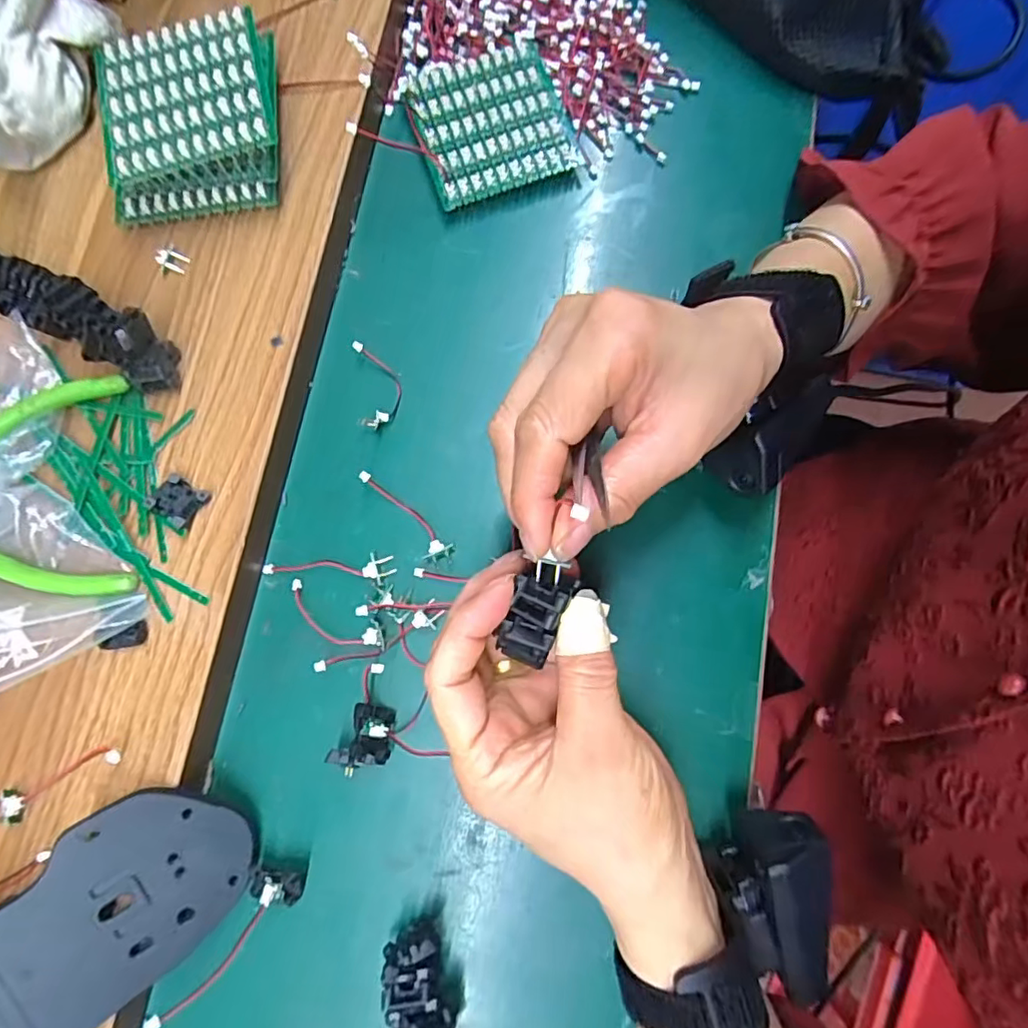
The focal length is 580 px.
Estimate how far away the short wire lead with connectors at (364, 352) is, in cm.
30.9
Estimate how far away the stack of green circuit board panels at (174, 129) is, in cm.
29.7
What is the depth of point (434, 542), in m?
0.289
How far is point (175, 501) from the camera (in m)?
0.272
